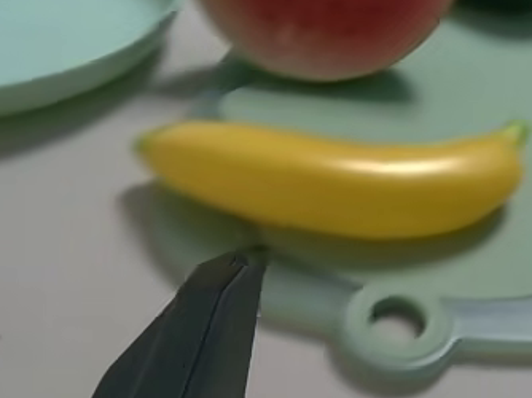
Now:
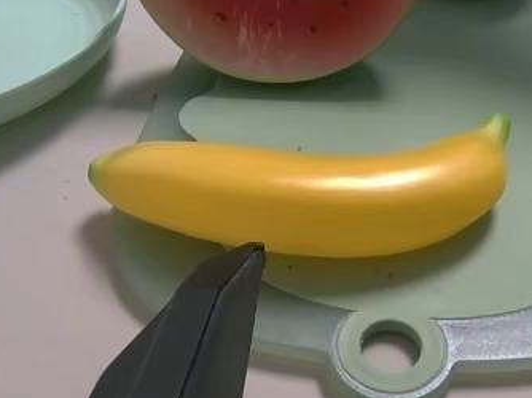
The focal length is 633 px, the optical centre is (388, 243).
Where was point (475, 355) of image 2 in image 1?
[477, 334]
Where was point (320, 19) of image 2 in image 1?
[357, 23]
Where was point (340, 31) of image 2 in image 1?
[374, 34]
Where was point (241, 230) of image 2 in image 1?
[267, 206]
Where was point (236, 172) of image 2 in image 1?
[267, 150]
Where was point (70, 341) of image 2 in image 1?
[103, 295]
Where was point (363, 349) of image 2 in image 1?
[371, 321]
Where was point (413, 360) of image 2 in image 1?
[417, 334]
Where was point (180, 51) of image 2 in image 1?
[226, 50]
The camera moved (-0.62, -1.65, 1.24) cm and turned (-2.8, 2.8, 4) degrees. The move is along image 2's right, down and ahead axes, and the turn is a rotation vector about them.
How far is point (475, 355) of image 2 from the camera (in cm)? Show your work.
Same point in image 1: (477, 334)
Lens distortion: small
With the camera's turn undone = (477, 334) rotated by (2.8, -2.8, -4) degrees = (450, 297)
Parallax in y = 297 - 355 = -58 px
Pixels from centre = 297 - 243 = 54 px
Depth = (focal length * move down - pixels from centre * move ahead) / parallax = (633 * (-1.65) - 54 * 1.24) / (-58) = (-1044.45 - 66.96) / (-58) = -1111.41 / (-58) = 19.2 cm
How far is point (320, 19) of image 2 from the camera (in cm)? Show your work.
Same point in image 1: (357, 23)
Lens distortion: small
With the camera's turn undone = (357, 23) rotated by (2.8, -2.8, -4) degrees = (308, -9)
Parallax in y = -9 - 19 = -28 px
Pixels from centre = -9 - 243 = -252 px
Depth = (focal length * move down - pixels from centre * move ahead) / parallax = (633 * (-1.65) - (-252) * 1.24) / (-28) = (-1044.45 - (-312.48)) / (-28) = -731.97 / (-28) = 26.1 cm
